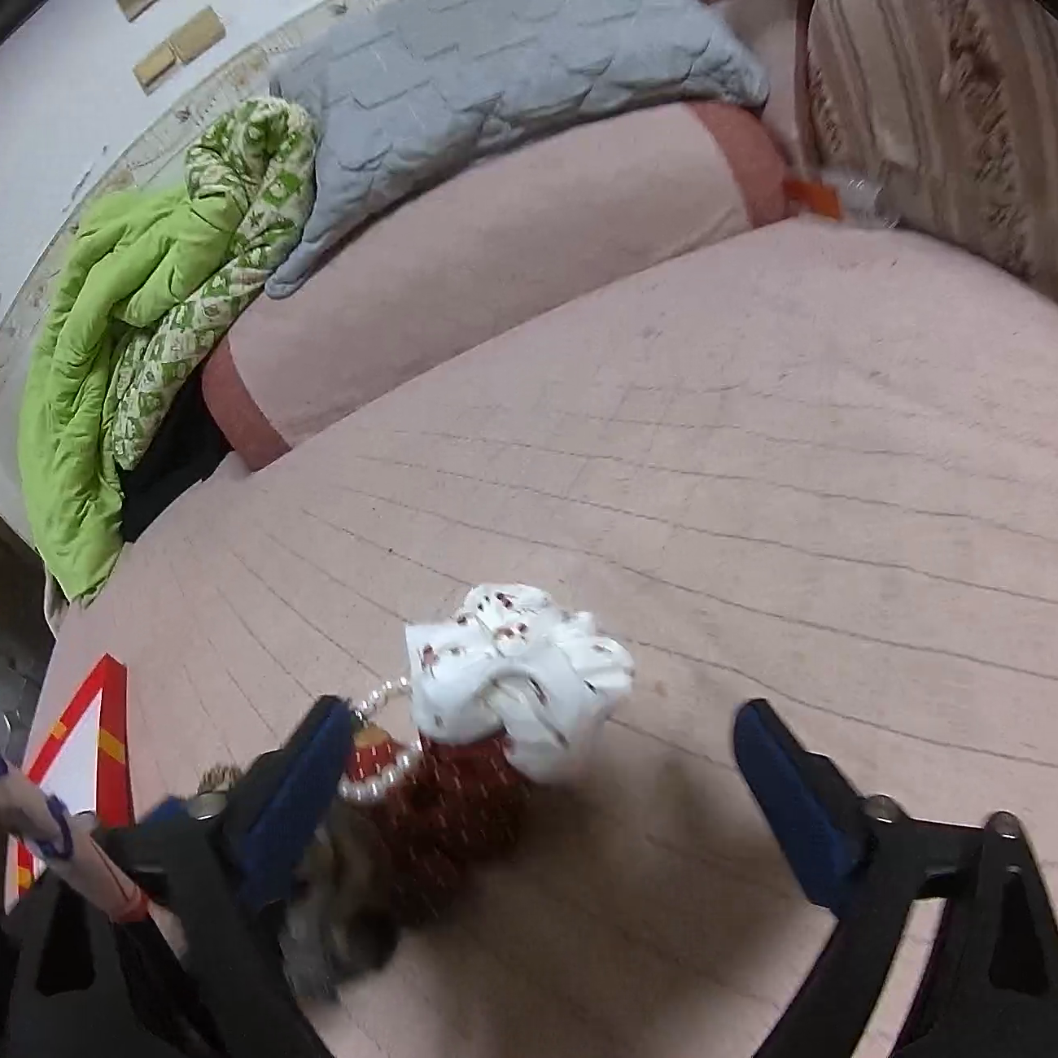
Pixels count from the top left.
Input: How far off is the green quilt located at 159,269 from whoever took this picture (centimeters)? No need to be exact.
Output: 42 cm.
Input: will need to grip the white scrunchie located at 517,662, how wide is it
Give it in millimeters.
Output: 52 mm.
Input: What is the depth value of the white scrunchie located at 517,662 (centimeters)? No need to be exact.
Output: 15 cm.
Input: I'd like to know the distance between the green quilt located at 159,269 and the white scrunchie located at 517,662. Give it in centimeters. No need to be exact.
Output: 70 cm.
